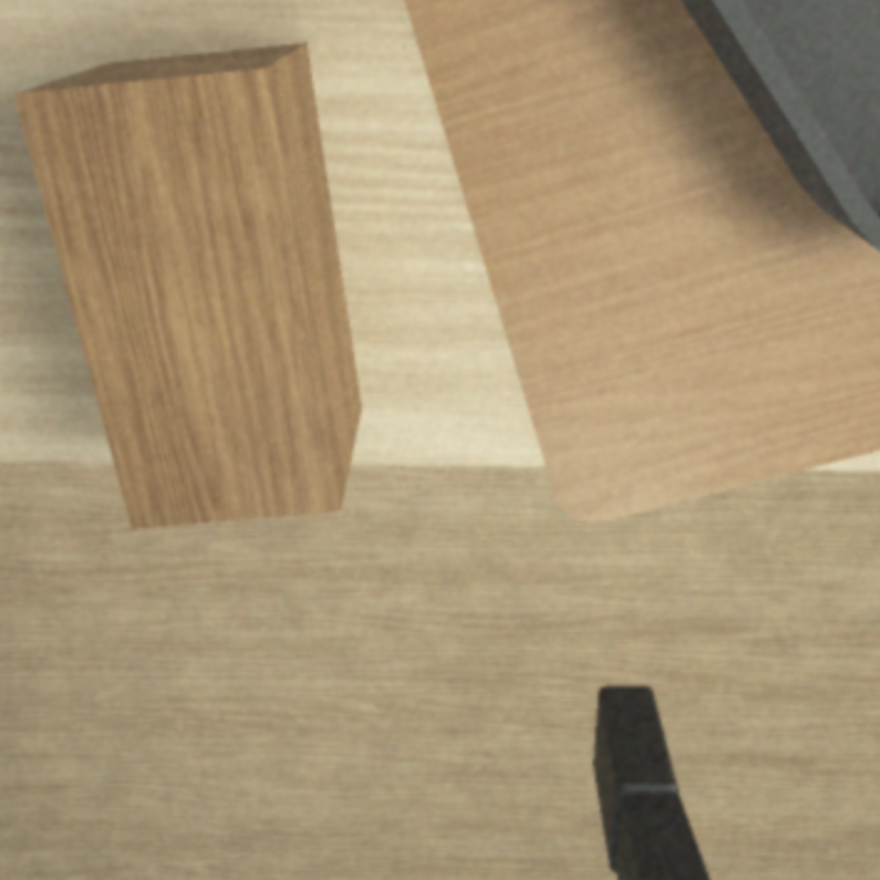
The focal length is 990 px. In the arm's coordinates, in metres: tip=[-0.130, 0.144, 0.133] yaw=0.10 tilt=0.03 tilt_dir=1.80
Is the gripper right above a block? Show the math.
Block: at (204, 278)
Going straight down, the gripper lands at: (380, 306)
Error right in the picture ~ -0.034 m
Error up in the picture ~ 0.028 m
Picture right, in the arm's axes = (cos(yaw), sin(yaw)) = (cos(0.10), sin(0.10)) = (0.995, 0.100)
Picture up, in the arm's axes = (-sin(yaw), cos(yaw)) = (-0.100, 0.995)
Move = error right * picture right + error up * picture up = -0.034 * (0.995, 0.100) + 0.028 * (-0.100, 0.995) = (-0.037, 0.024) m
Goal = tip + move = (-0.130, 0.144) + (-0.037, 0.024) = (-0.167, 0.168) m
Length of the move = sqrt((-0.037)**2 + 0.024**2) = 0.044 m
Lined up (within 0.02 m)? 0.044 >= 0.02, so no
